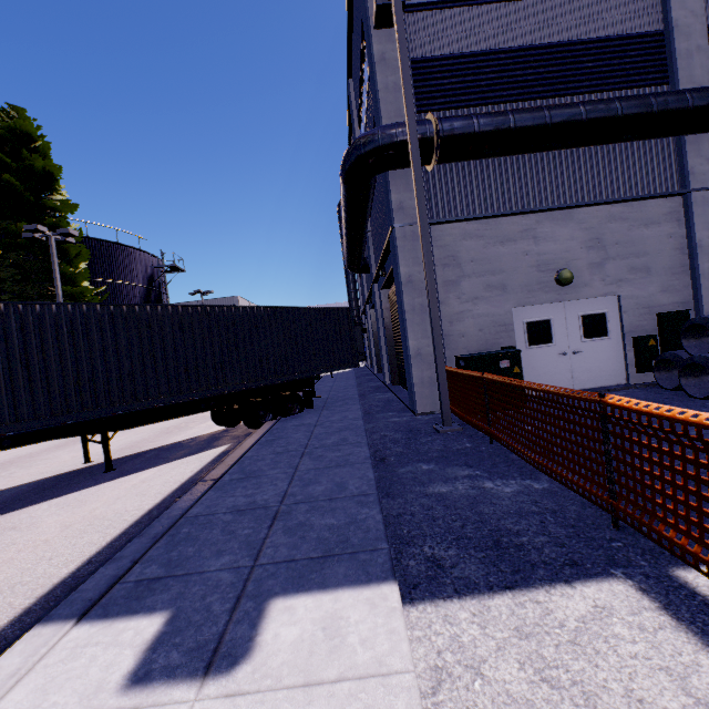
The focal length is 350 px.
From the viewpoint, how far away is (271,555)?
132 inches

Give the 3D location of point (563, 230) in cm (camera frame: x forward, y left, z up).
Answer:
(970, -571, 338)

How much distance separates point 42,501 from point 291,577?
6.50 meters

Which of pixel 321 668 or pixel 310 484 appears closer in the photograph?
pixel 321 668

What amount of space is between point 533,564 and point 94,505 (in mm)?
6738

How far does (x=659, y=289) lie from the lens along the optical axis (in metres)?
9.75

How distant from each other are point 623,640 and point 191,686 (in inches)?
103

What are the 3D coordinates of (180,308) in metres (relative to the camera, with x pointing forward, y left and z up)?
(8.96, 4.41, 1.16)

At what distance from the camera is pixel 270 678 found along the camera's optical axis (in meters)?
2.07

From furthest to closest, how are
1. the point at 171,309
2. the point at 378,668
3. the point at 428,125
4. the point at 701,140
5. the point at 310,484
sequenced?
the point at 701,140
the point at 171,309
the point at 428,125
the point at 310,484
the point at 378,668

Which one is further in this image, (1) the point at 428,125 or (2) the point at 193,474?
(1) the point at 428,125

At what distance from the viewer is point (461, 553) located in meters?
3.27

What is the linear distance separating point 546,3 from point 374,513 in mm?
13553

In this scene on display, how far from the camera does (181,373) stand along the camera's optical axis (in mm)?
8867

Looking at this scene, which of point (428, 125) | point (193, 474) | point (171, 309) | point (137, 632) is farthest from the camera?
point (171, 309)

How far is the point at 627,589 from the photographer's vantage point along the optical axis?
2.59 metres

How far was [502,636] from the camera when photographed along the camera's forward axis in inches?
91.7

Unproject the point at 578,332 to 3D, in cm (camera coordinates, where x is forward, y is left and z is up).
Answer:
(985, -623, 60)

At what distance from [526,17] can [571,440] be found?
11.8 meters

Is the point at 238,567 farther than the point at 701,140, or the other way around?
the point at 701,140

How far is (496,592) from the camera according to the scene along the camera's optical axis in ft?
8.96

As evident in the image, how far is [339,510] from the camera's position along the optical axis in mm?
4141

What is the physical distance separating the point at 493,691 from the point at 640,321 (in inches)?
429
